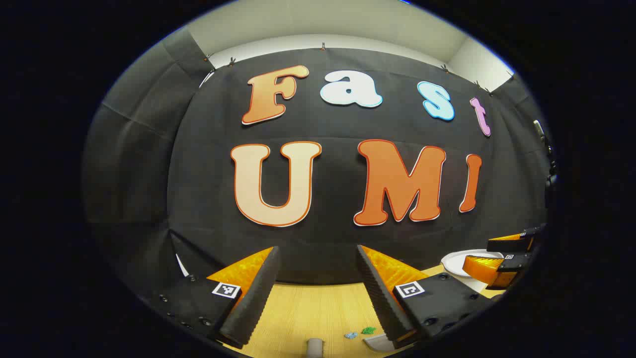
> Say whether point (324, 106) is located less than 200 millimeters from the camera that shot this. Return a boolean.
False
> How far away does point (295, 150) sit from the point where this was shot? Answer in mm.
415 millimeters.
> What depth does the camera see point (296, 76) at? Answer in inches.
16.5 inches.
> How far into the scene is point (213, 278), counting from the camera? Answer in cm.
6.6 centimeters.
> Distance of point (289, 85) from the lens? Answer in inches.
16.4 inches.
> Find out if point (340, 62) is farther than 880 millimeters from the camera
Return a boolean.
False
